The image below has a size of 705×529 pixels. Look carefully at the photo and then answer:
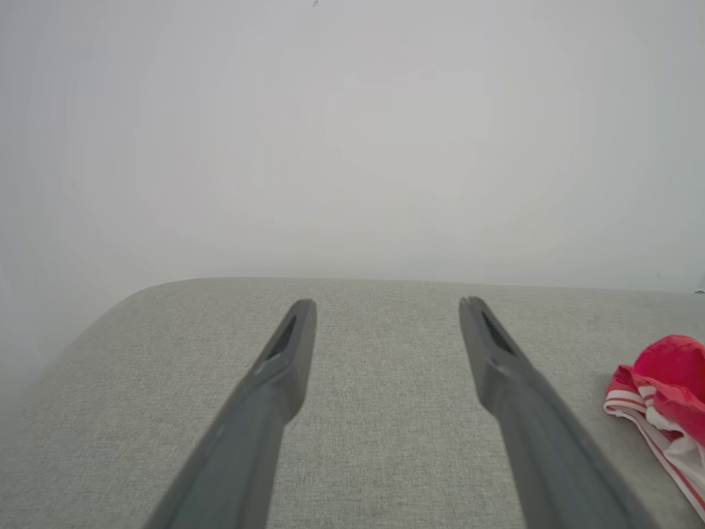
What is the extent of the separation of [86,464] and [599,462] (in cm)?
31.8

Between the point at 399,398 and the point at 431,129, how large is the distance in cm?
39.0

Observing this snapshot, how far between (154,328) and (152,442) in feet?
0.497

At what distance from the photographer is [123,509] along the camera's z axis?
0.229 m

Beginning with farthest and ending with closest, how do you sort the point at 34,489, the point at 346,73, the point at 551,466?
the point at 346,73 → the point at 34,489 → the point at 551,466

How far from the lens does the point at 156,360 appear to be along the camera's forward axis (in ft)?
1.149

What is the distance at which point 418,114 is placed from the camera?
51.0 centimetres

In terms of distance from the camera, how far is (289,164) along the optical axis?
1.815 ft

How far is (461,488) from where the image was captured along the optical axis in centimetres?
22.7

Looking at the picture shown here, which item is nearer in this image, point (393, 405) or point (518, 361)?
point (518, 361)

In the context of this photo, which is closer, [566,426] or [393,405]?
[566,426]

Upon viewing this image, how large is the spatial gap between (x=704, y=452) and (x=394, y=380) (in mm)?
220

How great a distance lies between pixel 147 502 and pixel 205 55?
0.503 meters

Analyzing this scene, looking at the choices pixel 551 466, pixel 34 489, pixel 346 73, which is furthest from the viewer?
pixel 346 73

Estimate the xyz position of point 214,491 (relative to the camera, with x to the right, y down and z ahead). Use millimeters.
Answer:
(-20, 34, 56)

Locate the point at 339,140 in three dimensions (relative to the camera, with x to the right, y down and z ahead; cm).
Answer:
(-1.9, -18.4, 53.2)

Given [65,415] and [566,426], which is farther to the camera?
[65,415]

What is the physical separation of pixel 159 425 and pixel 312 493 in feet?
0.431

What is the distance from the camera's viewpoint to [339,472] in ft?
0.799

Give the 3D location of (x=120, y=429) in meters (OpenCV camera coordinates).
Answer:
(-0.173, 0.123, 0.284)

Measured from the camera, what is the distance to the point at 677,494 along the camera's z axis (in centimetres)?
20.7

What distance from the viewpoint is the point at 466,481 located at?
23.1cm

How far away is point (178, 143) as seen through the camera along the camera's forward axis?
54.7cm
